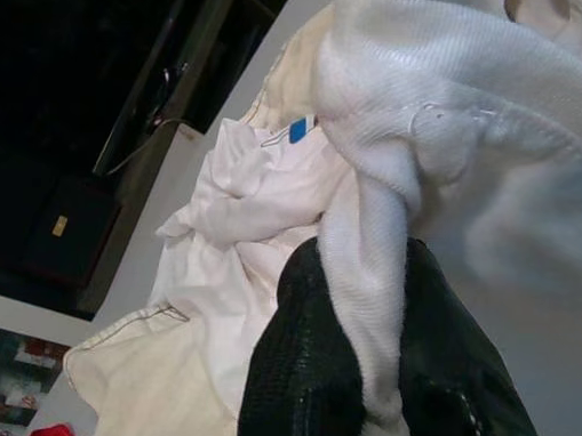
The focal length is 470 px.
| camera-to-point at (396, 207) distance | 65 millimetres. |
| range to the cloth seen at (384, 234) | 64 millimetres. |
